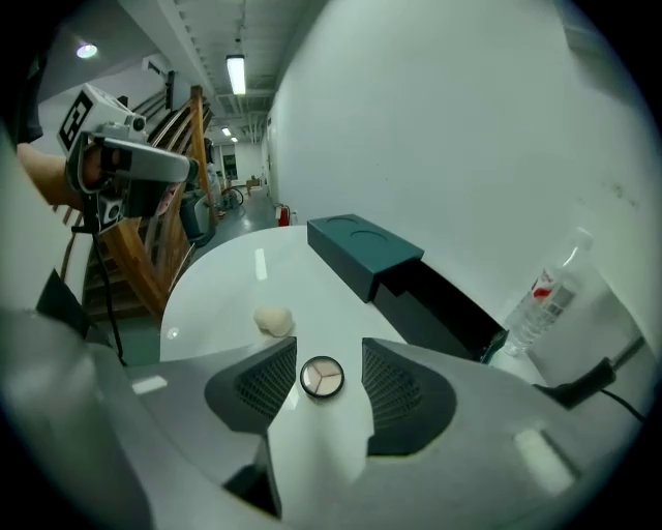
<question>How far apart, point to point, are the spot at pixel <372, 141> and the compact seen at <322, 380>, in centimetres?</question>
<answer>Somewhere around 63.1 centimetres.</answer>
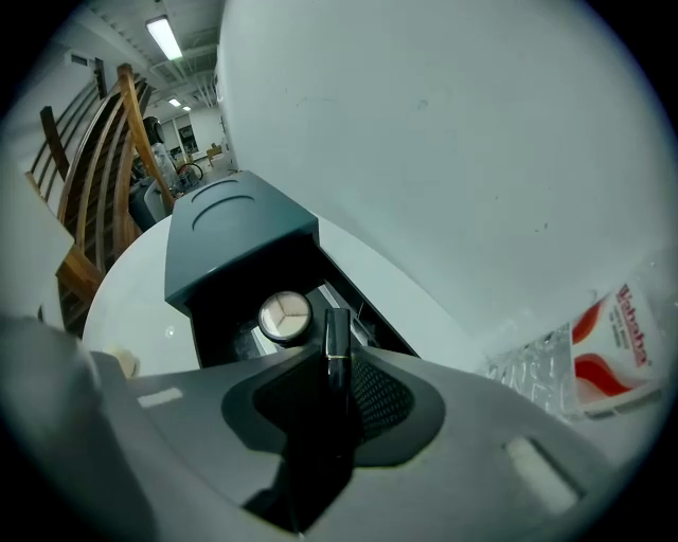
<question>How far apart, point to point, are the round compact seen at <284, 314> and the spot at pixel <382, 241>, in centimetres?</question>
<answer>Somewhere around 14.6 centimetres.</answer>
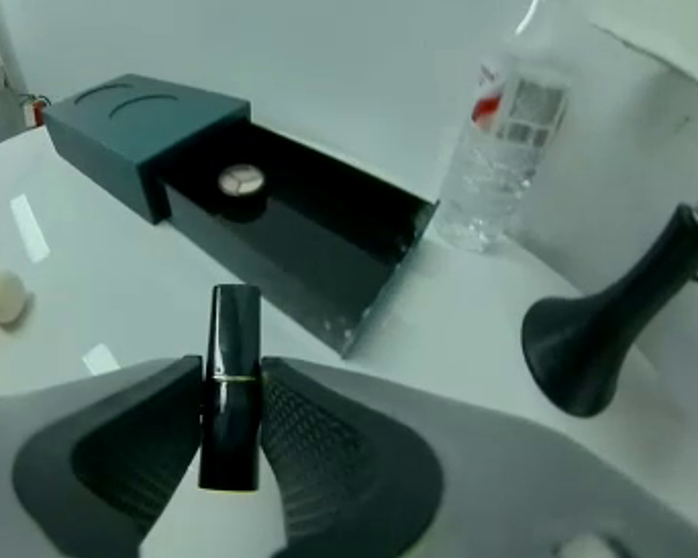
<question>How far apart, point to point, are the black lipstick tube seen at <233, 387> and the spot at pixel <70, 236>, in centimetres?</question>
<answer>Somewhere around 24.4 centimetres.</answer>
